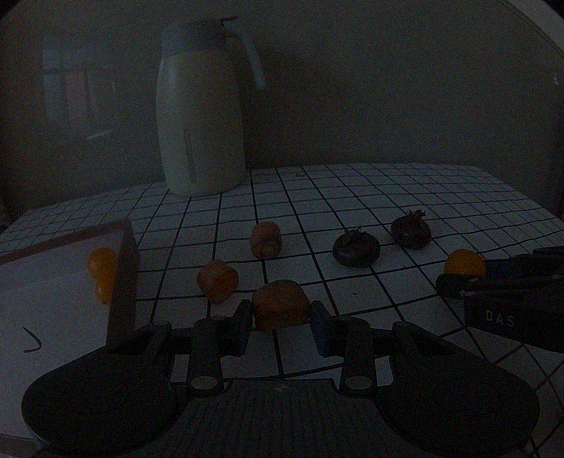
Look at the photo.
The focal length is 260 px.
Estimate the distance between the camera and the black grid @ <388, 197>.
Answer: The black grid @ <388, 197> sits about 14.0 in away.
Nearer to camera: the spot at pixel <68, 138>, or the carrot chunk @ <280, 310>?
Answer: The carrot chunk @ <280, 310> is the nearer one.
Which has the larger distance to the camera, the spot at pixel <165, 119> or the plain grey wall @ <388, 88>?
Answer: The plain grey wall @ <388, 88> is farther.
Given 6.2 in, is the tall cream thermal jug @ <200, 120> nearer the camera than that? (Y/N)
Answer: N
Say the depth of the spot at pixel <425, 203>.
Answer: Looks like 13.5 in.
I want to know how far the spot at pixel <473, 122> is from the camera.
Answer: It's about 19.2 in away.
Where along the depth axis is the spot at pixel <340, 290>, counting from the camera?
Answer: 8.1 in or so.
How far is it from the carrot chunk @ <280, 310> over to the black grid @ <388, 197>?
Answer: It's about 11.3 in.
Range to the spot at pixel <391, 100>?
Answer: Roughly 17.9 in.
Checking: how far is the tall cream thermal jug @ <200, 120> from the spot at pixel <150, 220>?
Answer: Best guess: 5.9 in.
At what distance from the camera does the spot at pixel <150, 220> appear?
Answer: About 12.7 in from the camera.
